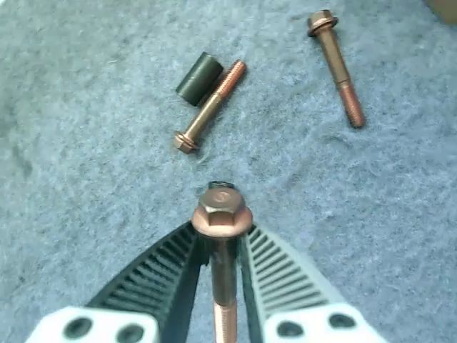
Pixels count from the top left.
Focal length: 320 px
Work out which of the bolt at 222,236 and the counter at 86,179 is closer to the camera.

the bolt

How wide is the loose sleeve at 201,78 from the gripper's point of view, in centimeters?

My estimate is 1.8 centimeters.

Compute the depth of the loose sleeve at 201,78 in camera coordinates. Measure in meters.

0.217 meters from the camera.

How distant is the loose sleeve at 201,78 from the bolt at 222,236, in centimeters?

Around 13.4 centimeters, point to point.

